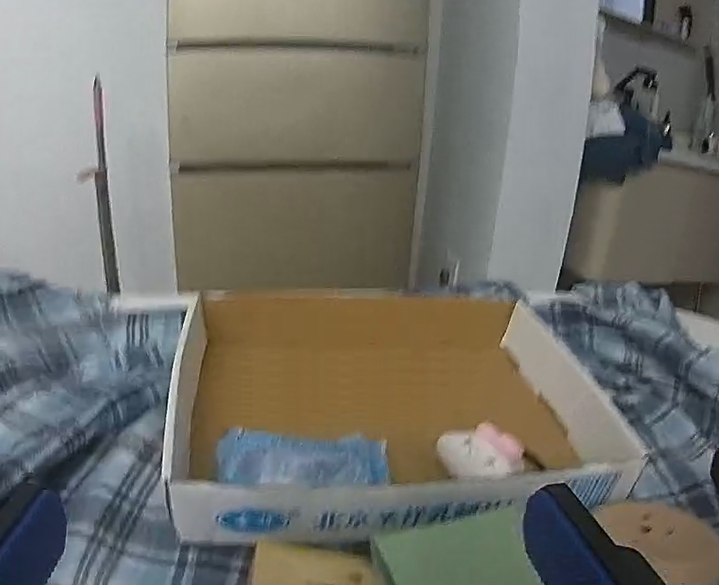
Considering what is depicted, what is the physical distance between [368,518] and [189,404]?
130mm

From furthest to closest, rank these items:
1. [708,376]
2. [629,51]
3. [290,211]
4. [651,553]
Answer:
[629,51]
[290,211]
[708,376]
[651,553]

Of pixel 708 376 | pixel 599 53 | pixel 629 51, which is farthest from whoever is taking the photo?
pixel 629 51

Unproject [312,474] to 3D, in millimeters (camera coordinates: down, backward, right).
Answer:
(82, -241, -20)

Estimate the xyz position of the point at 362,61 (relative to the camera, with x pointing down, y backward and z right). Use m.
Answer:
(-0.462, -1.041, 0.014)

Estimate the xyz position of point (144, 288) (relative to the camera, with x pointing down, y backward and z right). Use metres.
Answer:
(-0.019, -1.624, -0.663)

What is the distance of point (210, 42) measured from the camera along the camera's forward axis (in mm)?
953

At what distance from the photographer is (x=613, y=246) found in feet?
4.818

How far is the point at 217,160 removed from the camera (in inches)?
41.50

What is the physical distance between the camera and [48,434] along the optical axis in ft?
0.823

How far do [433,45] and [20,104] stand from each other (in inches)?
48.70

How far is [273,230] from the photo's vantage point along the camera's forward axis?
1137 millimetres

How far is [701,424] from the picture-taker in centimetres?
32.9

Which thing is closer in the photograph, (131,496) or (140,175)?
(131,496)

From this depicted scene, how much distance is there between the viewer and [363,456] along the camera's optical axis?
0.260 meters

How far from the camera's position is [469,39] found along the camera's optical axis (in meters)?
1.394

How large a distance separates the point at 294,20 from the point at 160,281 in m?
0.963

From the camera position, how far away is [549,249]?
1.438 m

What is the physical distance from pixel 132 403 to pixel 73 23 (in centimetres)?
141.3

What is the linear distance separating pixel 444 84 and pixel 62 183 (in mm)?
1174

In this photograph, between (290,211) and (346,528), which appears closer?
(346,528)

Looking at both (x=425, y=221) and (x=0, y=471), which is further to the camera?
(x=425, y=221)

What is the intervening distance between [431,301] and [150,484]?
0.231 m
